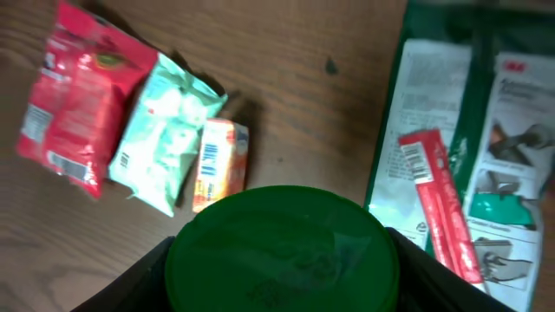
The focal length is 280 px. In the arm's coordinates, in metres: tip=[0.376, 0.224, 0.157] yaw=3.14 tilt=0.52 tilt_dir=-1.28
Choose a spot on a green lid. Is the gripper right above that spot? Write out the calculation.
Green lid: at (284, 250)
Going straight down, the gripper lands at: (274, 257)
Gap right in the image ~ 0.005 m
Gap up in the image ~ 0.008 m
Image right, in the arm's axes = (cos(yaw), sin(yaw)) = (cos(3.14), sin(3.14)) = (-1.000, 0.002)
Image up, in the arm's axes = (-sin(yaw), cos(yaw)) = (-0.002, -1.000)
Move = gap right * image right + gap up * image up = 0.005 * (-1.000, 0.002) + 0.008 * (-0.002, -1.000) = (-0.005, -0.008) m
Goal = tip + move = (0.376, 0.224) + (-0.005, -0.008) = (0.371, 0.216) m
Length of the move = sqrt((-0.005)**2 + (-0.008)**2) = 0.009 m
Lined up (within 0.02 m)? 0.009 < 0.02, so yes
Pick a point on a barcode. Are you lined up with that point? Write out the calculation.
Barcode: at (413, 150)
Going straight down, the gripper lands at: (274, 257)
Gap right in the image ~ 0.088 m
Gap up in the image ~ 0.048 m
Image right, in the arm's axes = (cos(yaw), sin(yaw)) = (cos(3.14), sin(3.14)) = (-1.000, 0.002)
Image up, in the arm's axes = (-sin(yaw), cos(yaw)) = (-0.002, -1.000)
Move = gap right * image right + gap up * image up = 0.088 * (-1.000, 0.002) + 0.048 * (-0.002, -1.000) = (-0.088, -0.048) m
Goal = tip + move = (0.376, 0.224) + (-0.088, -0.048) = (0.288, 0.176) m
Length of the move = sqrt((-0.088)**2 + (-0.048)**2) = 0.100 m
Lined up (within 0.02 m)? 0.100 >= 0.02, so no
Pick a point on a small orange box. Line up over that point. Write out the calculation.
Small orange box: at (224, 146)
Going straight down, the gripper lands at: (274, 257)
Gap right in the image ~ -0.057 m
Gap up in the image ~ 0.049 m
Image right, in the arm's axes = (cos(yaw), sin(yaw)) = (cos(3.14), sin(3.14)) = (-1.000, 0.002)
Image up, in the arm's axes = (-sin(yaw), cos(yaw)) = (-0.002, -1.000)
Move = gap right * image right + gap up * image up = -0.057 * (-1.000, 0.002) + 0.049 * (-0.002, -1.000) = (0.057, -0.049) m
Goal = tip + move = (0.376, 0.224) + (0.057, -0.049) = (0.433, 0.175) m
Length of the move = sqrt(0.057**2 + (-0.049)**2) = 0.075 m
Lined up already (within 0.02 m)? 0.075 >= 0.02, so no
